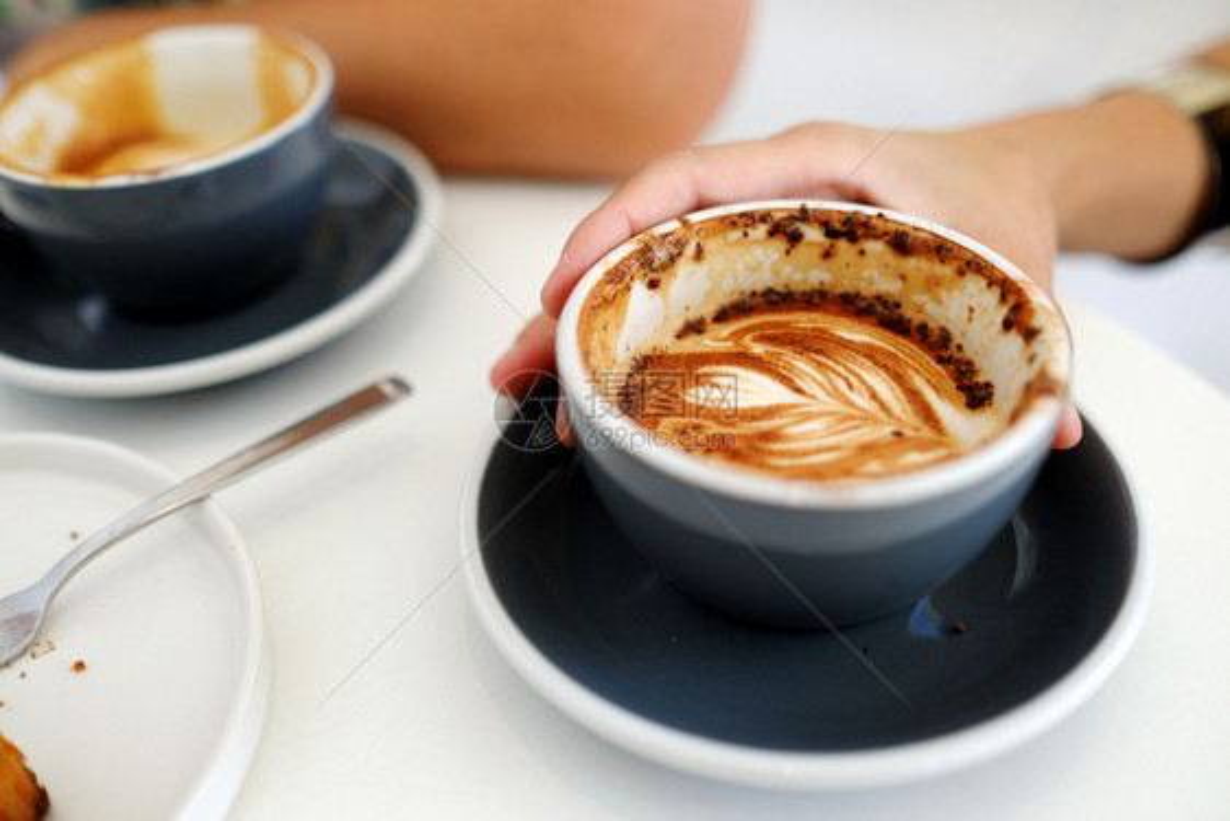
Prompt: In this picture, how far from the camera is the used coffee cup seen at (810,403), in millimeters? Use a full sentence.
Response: Along the camera's viewing axis, the used coffee cup seen at (810,403) is 325 mm out.

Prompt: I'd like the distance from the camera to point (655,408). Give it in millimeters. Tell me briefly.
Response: Point (655,408) has a depth from the camera of 326 mm.

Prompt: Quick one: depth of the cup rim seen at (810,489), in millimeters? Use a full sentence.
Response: The z-distance from the camera to the cup rim seen at (810,489) is 271 mm.

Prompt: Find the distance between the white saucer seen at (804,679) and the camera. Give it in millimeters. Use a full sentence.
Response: Looking through the camera, the white saucer seen at (804,679) is about 300 mm away.

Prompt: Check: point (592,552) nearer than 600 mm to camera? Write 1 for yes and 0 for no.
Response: 1

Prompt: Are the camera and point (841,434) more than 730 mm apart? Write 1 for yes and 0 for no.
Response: 0

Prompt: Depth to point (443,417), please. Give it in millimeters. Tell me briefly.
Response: Measured from the camera, point (443,417) is 401 mm away.

